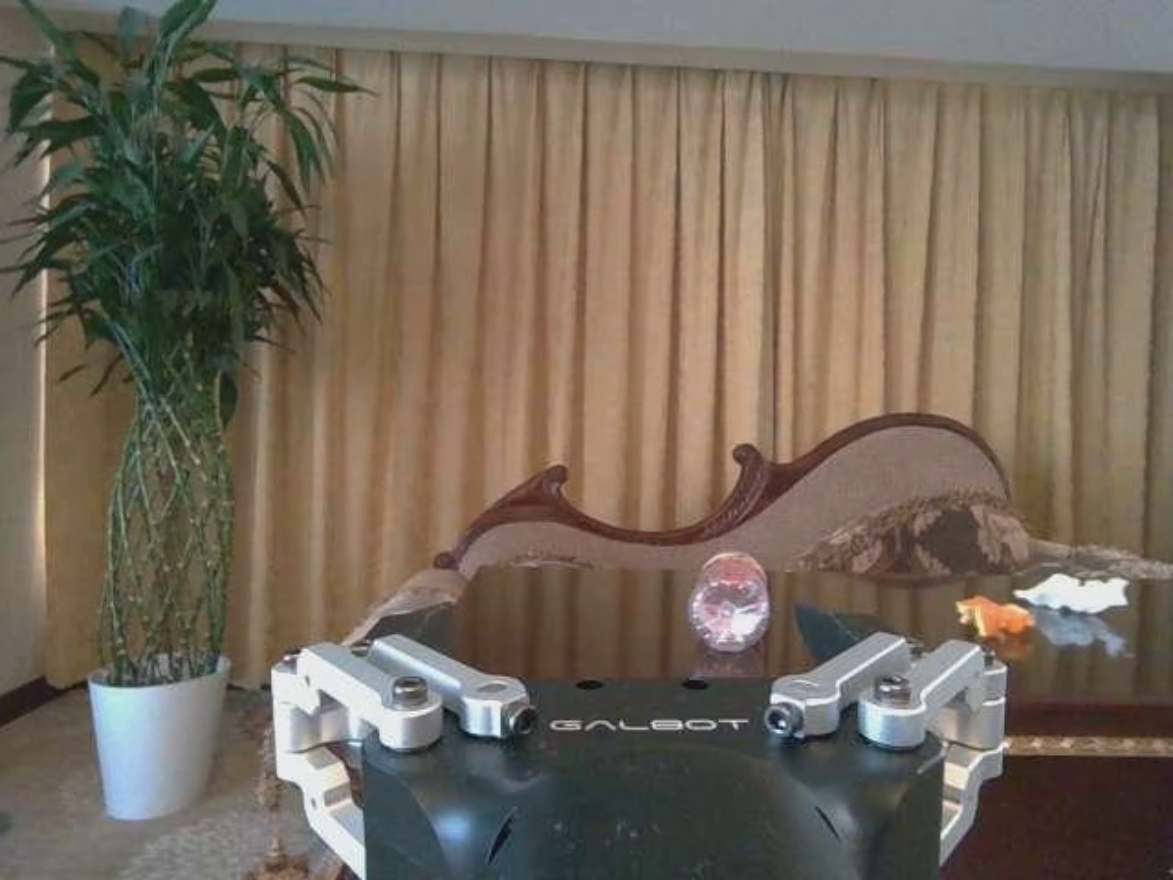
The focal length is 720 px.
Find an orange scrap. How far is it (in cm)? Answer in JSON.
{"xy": [996, 618], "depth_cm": 63.4}
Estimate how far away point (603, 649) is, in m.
0.584
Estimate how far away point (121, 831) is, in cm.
173.4
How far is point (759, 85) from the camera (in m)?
2.644
